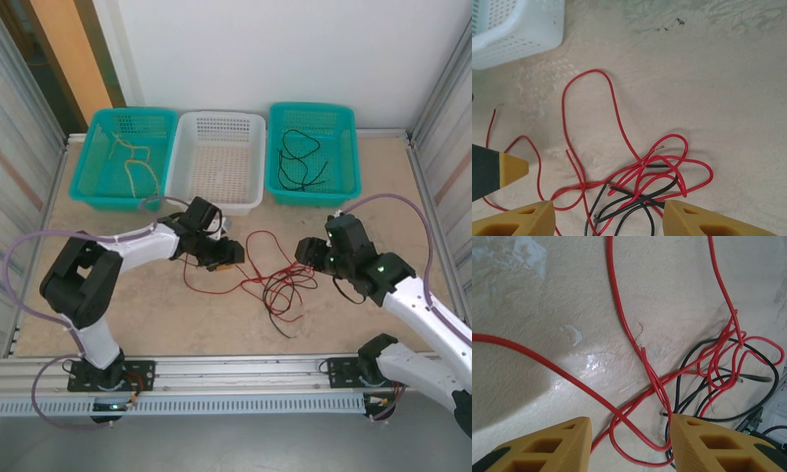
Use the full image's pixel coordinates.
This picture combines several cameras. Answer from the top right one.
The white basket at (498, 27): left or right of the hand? left
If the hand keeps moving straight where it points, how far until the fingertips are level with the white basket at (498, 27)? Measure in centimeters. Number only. 17.3
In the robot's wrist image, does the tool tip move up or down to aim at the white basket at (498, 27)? up
